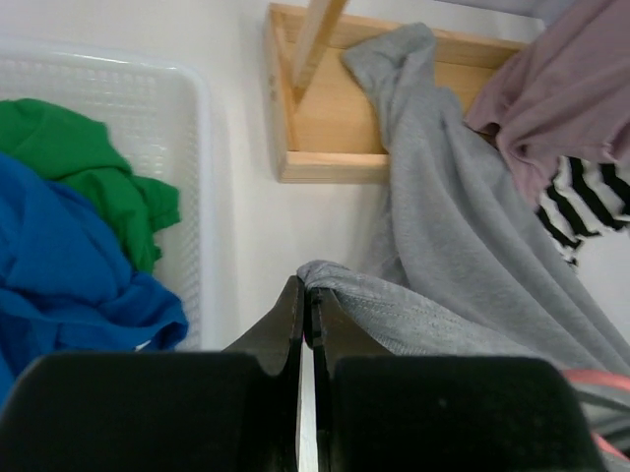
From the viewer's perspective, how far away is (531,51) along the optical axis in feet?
1.815

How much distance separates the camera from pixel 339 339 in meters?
0.084

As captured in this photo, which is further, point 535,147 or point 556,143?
point 535,147

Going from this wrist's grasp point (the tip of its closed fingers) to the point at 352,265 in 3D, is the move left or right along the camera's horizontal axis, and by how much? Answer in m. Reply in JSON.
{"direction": "right", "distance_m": 0.046}

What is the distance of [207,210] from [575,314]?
0.458 meters

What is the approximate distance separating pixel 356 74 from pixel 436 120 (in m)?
0.131

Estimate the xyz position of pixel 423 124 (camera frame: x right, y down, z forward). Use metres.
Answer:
(0.145, -0.156, 0.517)

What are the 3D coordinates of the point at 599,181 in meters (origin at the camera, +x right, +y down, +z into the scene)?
(0.384, -0.079, 0.514)

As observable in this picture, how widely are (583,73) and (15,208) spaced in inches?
22.05

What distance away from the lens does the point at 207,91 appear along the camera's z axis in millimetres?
367

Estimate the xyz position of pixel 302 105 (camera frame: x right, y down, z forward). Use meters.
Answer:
(-0.019, -0.181, 0.517)

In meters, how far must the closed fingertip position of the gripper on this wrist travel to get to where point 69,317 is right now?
0.222

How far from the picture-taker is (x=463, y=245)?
0.453 meters

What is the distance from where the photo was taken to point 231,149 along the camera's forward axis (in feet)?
1.543

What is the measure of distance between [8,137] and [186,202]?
14.8 cm

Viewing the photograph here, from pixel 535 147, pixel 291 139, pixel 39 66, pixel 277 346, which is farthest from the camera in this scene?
pixel 535 147

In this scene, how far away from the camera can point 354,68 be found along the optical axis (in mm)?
548

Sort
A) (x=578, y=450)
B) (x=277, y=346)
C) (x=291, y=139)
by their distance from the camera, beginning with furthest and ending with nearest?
(x=291, y=139) > (x=277, y=346) > (x=578, y=450)

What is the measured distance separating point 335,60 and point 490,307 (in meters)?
0.402

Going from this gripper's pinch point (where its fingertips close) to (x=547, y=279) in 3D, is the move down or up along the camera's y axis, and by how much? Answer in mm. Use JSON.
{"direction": "down", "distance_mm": 32}

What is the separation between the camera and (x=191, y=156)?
36.7 centimetres

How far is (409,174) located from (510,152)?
0.162 metres

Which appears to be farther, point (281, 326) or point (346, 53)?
point (346, 53)

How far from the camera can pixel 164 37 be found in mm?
495

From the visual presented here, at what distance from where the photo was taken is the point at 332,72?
0.551 meters

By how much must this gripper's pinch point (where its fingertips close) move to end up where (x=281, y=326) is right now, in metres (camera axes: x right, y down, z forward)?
(-0.007, 0.002, -0.055)
